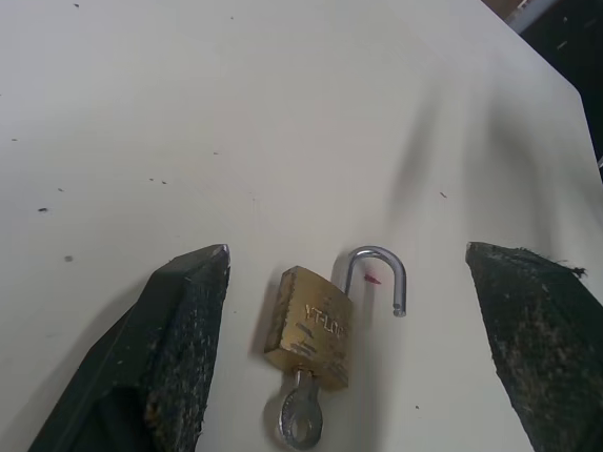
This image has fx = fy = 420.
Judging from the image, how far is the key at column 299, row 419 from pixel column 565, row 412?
Approx. 5.4 cm.
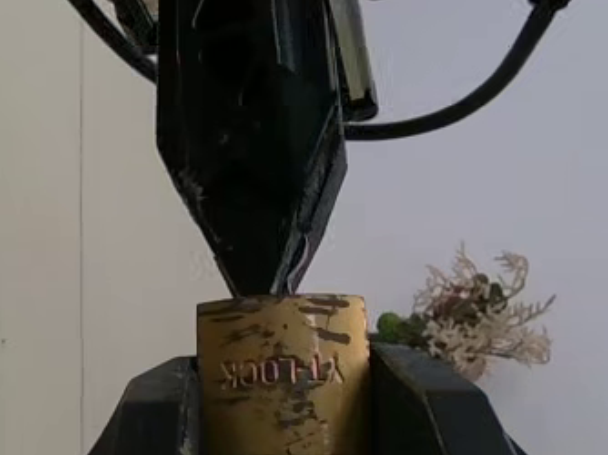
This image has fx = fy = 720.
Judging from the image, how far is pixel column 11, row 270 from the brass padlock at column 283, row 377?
Approx. 27.2 cm.
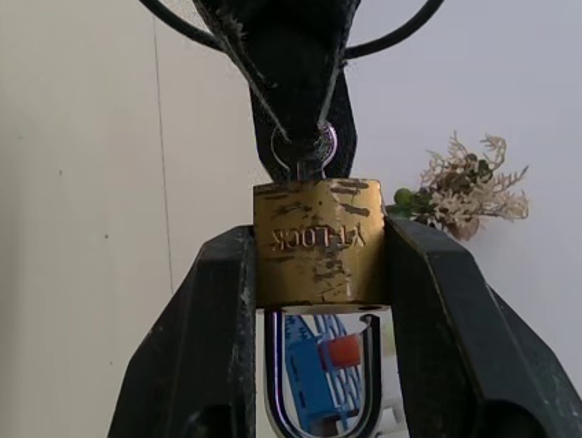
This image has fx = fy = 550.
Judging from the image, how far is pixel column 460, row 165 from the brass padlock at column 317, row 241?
Approx. 68.6 cm.
